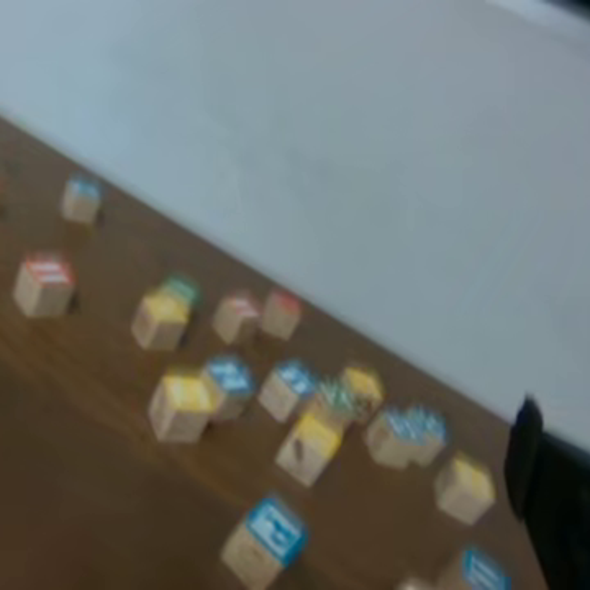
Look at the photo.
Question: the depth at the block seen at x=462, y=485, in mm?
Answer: Roughly 408 millimeters from the viewpoint.

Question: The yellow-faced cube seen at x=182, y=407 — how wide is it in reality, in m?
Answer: 0.039 meters wide.

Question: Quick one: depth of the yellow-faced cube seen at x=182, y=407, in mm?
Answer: It's 341 millimeters away.

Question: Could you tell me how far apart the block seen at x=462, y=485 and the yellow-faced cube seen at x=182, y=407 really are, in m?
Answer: It's about 0.234 meters.

